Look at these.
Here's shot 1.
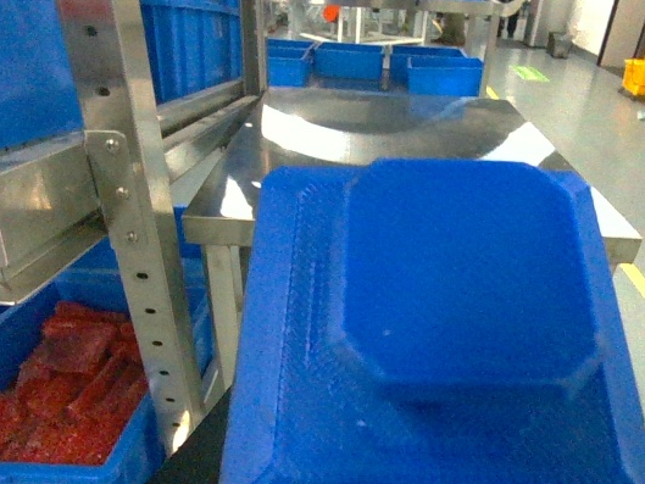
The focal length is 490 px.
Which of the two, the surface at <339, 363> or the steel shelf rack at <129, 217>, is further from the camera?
steel shelf rack at <129, 217>
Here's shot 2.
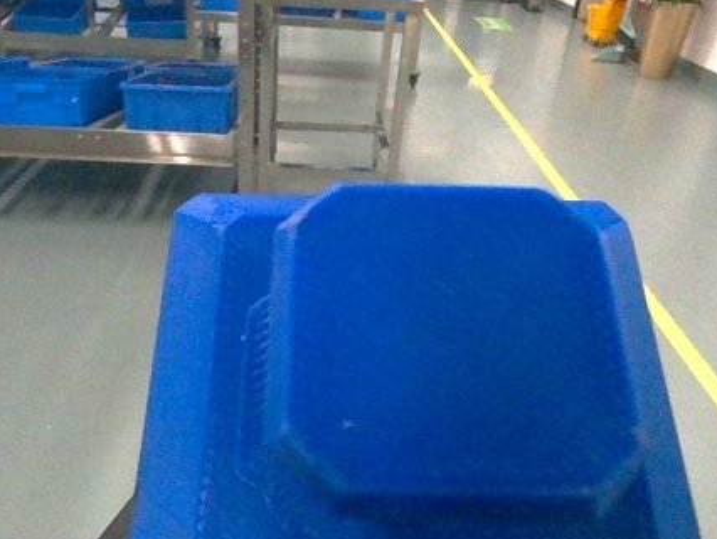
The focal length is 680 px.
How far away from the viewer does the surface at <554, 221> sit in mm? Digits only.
68
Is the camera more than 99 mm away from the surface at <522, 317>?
Nope
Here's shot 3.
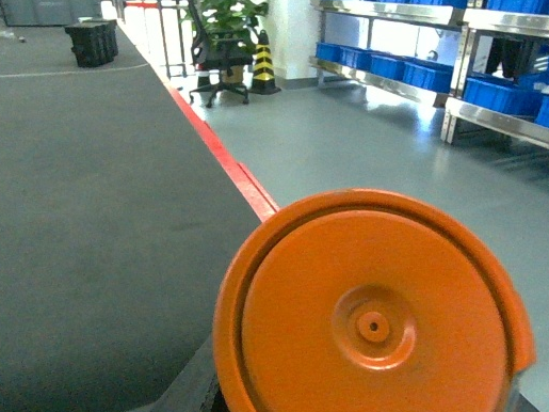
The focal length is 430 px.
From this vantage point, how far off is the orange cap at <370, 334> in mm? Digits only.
64
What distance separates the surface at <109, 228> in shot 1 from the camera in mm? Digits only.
511
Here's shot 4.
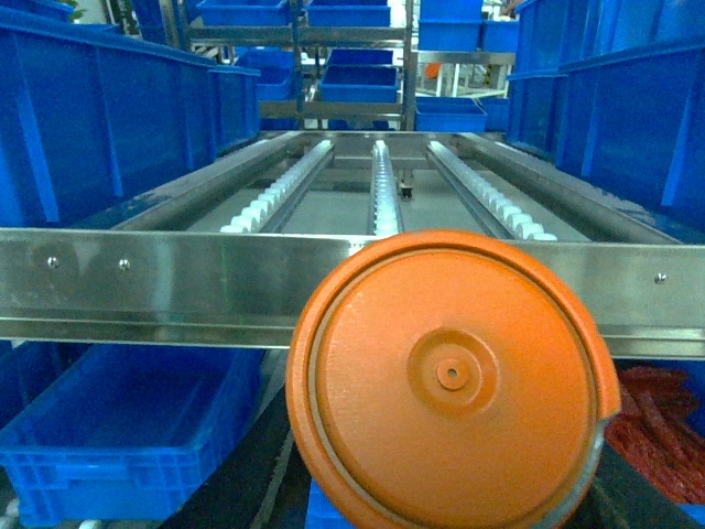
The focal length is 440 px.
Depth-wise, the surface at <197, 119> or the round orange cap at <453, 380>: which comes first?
round orange cap at <453, 380>
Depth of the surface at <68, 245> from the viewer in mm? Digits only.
327
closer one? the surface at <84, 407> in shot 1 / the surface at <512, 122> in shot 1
surface at <84, 407> in shot 1
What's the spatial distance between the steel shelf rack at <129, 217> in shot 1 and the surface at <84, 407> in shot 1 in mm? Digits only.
458
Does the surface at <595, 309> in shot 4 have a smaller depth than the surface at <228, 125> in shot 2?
Yep
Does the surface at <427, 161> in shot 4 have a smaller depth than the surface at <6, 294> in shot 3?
Nope
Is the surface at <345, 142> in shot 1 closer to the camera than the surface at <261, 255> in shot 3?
Nope
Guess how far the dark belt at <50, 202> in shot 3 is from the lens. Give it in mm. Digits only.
635
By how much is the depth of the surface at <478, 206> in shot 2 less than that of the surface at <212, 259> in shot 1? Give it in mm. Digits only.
550
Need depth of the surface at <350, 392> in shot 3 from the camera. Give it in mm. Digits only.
63
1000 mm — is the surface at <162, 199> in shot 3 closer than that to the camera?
Yep
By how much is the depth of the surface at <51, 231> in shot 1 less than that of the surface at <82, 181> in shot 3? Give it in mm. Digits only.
275
